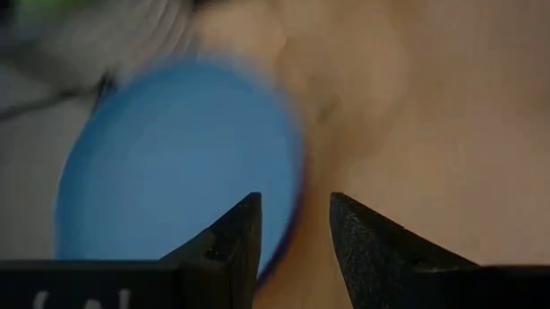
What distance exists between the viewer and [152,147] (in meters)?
0.244

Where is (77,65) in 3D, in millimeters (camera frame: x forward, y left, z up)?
(308, 212, 95)

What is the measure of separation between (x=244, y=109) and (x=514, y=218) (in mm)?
212

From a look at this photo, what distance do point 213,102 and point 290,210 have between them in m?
0.110

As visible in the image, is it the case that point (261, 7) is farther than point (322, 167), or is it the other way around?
point (261, 7)

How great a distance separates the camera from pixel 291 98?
1.024 ft

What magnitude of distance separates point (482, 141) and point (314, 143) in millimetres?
138

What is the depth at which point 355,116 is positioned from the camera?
279 millimetres

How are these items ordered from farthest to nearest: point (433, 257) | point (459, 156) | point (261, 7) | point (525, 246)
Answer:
point (261, 7), point (459, 156), point (525, 246), point (433, 257)

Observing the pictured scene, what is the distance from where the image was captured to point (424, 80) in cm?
26.9

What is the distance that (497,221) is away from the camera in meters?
0.209

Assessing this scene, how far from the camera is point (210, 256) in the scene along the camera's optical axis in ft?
0.199

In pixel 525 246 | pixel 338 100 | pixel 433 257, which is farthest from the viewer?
pixel 338 100

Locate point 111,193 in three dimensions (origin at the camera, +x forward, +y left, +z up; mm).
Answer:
(237, 135, -32)

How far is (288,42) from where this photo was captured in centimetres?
34.1

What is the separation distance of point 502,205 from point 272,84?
0.777ft

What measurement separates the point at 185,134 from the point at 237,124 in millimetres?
50

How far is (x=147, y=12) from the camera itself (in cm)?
31.1

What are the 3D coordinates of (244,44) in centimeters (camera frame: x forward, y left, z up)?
(36.6, 3.9, 13.9)

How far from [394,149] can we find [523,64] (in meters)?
0.127

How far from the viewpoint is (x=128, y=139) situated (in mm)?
248

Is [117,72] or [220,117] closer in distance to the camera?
[220,117]

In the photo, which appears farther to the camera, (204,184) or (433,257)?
(204,184)
